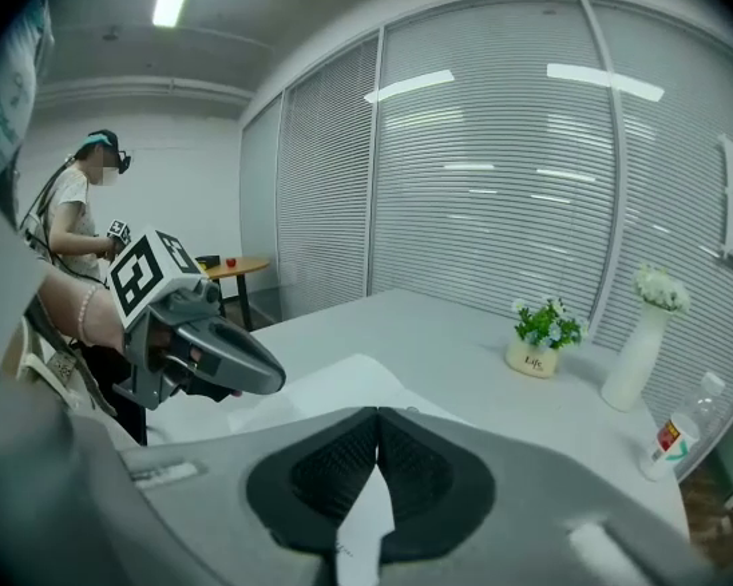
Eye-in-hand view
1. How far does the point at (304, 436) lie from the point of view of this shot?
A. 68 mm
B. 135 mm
A
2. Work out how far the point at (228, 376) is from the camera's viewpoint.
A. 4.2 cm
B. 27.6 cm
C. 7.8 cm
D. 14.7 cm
D
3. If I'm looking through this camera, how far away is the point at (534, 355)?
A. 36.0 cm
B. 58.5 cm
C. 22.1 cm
A
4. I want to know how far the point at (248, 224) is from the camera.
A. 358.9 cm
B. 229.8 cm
B
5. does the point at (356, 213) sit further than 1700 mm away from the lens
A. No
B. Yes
A
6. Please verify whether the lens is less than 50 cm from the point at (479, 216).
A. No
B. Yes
A
